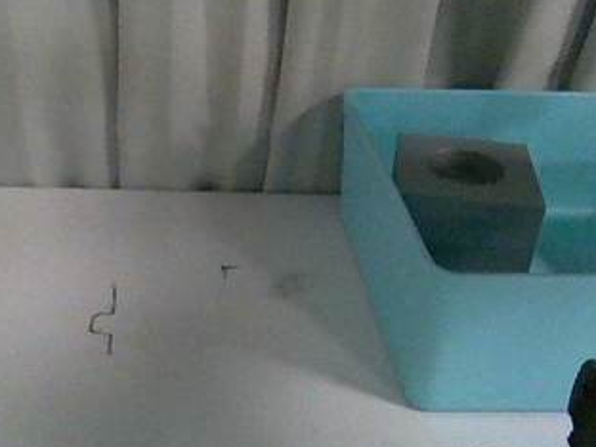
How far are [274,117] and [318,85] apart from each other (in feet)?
0.14

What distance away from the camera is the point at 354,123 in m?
0.55

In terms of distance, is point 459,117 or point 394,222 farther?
point 459,117

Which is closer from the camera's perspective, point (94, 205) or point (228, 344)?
point (228, 344)

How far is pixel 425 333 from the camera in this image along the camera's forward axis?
0.42m

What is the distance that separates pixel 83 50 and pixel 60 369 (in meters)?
0.24

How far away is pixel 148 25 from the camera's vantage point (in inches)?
20.83

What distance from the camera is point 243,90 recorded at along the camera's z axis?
1.889 feet

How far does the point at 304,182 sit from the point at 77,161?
7.32 inches

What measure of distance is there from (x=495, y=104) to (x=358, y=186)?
0.13 metres

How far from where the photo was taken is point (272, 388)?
45.1 centimetres

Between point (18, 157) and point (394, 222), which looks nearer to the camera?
point (394, 222)

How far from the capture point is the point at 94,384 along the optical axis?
0.43 m

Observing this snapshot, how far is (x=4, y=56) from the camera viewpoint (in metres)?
0.53

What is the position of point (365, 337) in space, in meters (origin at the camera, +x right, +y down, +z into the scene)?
(0.042, 0.072, 0.502)

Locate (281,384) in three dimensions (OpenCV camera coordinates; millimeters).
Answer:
(-11, 95, 455)

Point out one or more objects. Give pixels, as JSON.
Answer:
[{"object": "box", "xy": [560, 331]}]

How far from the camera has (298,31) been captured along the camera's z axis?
0.55 m
